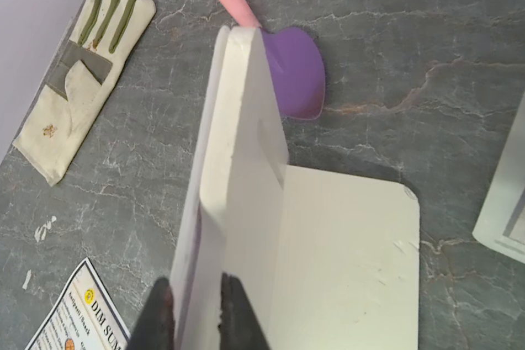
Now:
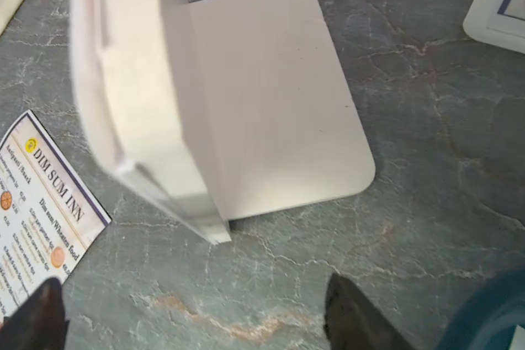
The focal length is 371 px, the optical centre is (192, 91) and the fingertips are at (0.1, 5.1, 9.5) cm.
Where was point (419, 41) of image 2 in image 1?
[434, 238]
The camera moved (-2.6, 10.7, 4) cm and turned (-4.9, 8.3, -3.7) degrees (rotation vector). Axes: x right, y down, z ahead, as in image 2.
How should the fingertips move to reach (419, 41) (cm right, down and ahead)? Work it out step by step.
In image 1: (434, 238)
Lens distortion: small, but non-square pixels can throw off triangulation
Depth ≈ 23.3 cm
Right of the camera ≈ 14.3 cm
Down from the camera ≈ -2.9 cm
From the fingertips = (right, down, depth) - fingertips = (14.3, -2.9, 23.3) - (0.1, 5.1, 9.5) = (14.2, -8.0, 13.8) cm
Would the fingertips close on that exact spot? no
